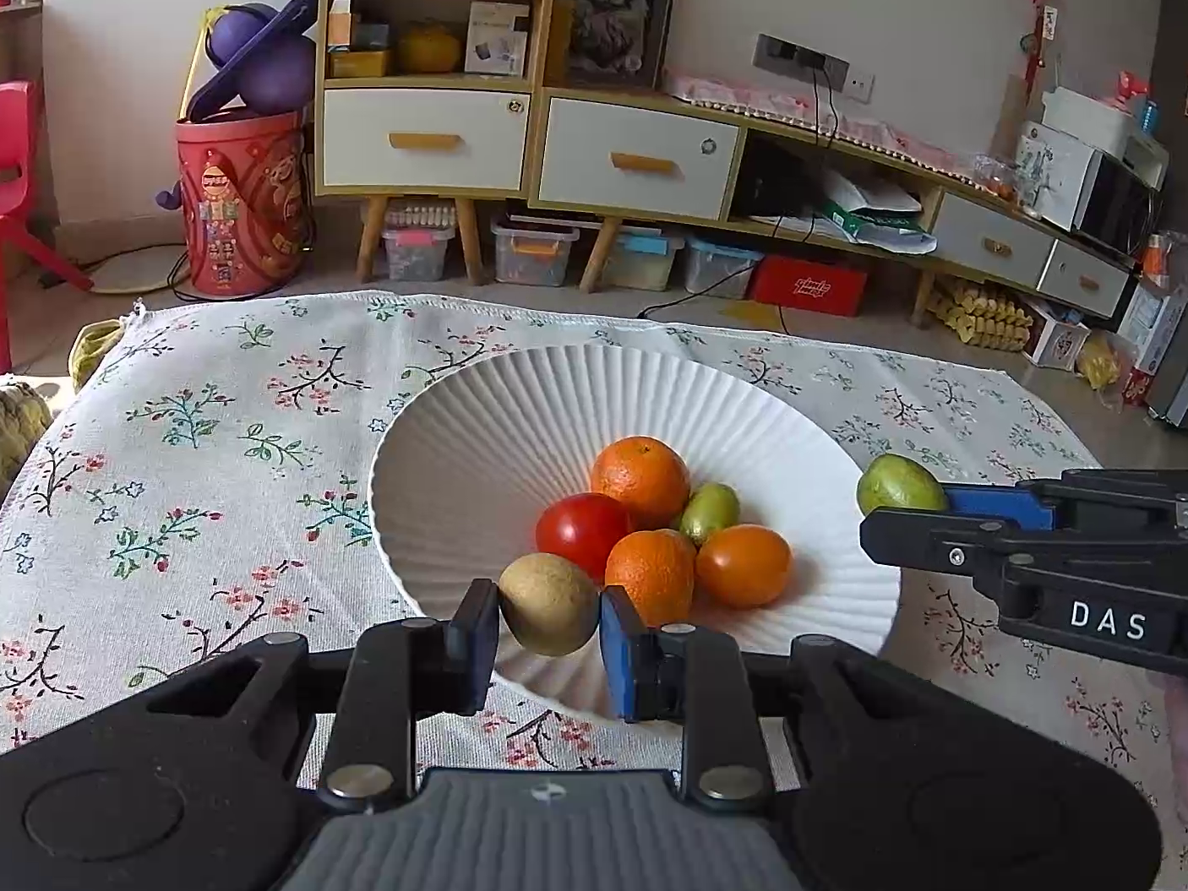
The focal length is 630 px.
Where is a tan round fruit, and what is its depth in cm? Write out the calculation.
Pixel: (549, 598)
Endpoints: (542, 553), (558, 655)
Size in pixels = sqrt((558 - 542)**2 + (655 - 553)**2) = 103 px
Actual size ~ 2.4 cm
Distance = focal length * actual size / size in pixels = 630 * 2.4 / 103 = 14.7 cm
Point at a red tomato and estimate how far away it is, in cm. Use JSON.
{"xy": [577, 529], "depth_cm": 22.6}
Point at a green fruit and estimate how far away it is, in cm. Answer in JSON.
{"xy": [896, 483], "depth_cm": 18.1}
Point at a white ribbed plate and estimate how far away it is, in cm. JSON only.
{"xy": [503, 437], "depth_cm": 27.8}
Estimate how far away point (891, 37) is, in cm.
112.8
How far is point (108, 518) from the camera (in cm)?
22.6
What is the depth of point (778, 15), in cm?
110.2
